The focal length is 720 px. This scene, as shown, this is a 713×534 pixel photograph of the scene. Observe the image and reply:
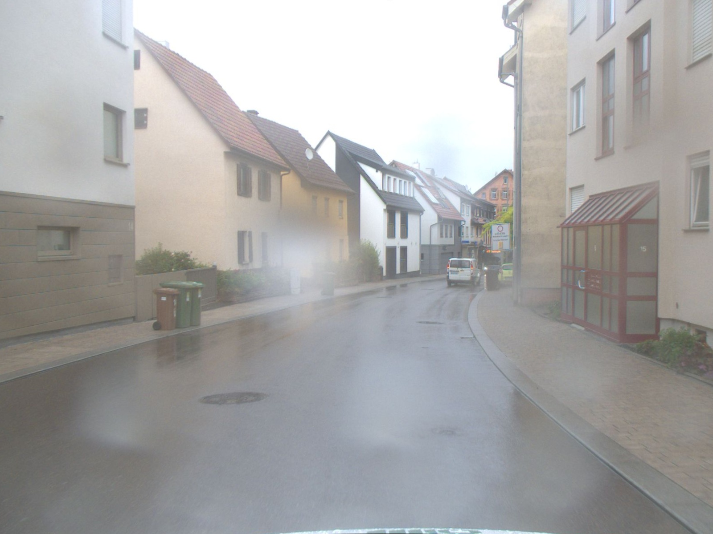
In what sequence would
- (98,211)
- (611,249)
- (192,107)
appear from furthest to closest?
(192,107)
(98,211)
(611,249)

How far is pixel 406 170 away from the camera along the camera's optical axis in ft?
249

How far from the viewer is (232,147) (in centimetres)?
2793

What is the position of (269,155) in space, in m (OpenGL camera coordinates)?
(-4.03, 4.93, -33.64)

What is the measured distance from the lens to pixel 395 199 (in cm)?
5936

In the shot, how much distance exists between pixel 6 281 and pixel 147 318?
6.57 m

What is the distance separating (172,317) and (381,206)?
1579 inches

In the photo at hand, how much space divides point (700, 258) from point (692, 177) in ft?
4.74

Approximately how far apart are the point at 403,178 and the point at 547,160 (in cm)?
3768

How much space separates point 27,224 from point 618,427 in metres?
11.6

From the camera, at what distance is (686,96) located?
1255 centimetres

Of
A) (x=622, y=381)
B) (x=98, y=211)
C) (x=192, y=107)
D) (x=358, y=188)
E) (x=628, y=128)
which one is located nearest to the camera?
(x=622, y=381)

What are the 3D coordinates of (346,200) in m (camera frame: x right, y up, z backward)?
(-0.64, 4.19, -47.85)

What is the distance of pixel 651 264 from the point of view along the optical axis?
13.1 m

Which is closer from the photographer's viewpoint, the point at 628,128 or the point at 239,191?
the point at 628,128

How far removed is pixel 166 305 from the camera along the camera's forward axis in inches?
667

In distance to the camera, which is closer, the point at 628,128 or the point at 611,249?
the point at 611,249

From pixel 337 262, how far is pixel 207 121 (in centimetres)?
1881

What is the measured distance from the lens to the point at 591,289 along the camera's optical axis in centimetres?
1530

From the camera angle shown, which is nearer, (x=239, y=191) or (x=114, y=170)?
(x=114, y=170)

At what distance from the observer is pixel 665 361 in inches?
412

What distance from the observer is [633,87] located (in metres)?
14.8

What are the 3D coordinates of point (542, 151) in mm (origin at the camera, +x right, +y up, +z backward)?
(6732, 4001, -25759)
